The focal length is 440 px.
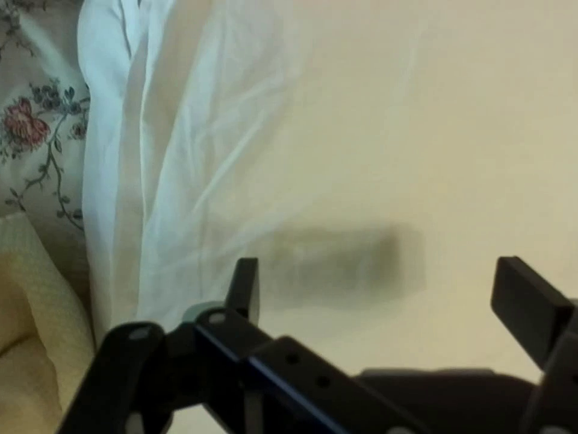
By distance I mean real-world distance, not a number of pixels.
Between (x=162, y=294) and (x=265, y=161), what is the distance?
0.303 feet

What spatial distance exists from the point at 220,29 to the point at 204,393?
0.550 feet

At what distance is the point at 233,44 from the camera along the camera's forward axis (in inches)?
8.38

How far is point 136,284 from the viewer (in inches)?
9.87

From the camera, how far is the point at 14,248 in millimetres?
258

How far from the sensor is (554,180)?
0.229m

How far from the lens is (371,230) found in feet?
0.756

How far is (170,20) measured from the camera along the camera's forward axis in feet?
0.699

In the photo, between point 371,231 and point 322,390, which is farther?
point 371,231

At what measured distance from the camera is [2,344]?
264mm

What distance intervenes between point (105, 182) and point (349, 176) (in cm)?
14.1

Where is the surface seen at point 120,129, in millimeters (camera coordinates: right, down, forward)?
(-91, -47, 241)

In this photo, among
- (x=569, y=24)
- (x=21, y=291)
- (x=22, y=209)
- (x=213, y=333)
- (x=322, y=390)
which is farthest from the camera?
(x=22, y=209)

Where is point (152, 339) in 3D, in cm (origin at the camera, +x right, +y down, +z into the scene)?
(-3.2, 2.9, 10.5)

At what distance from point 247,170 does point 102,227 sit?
0.102 m

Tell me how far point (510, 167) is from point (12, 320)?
0.293 m

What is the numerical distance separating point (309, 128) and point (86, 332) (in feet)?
0.649

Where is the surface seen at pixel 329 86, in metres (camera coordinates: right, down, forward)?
(0.020, -0.064, 0.217)

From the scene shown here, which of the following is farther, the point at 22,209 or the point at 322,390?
the point at 22,209

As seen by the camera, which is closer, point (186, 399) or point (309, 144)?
point (186, 399)

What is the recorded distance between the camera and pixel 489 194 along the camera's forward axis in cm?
22.9

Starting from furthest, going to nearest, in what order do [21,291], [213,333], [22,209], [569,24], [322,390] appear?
[22,209]
[21,291]
[569,24]
[213,333]
[322,390]

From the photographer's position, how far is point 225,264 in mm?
234
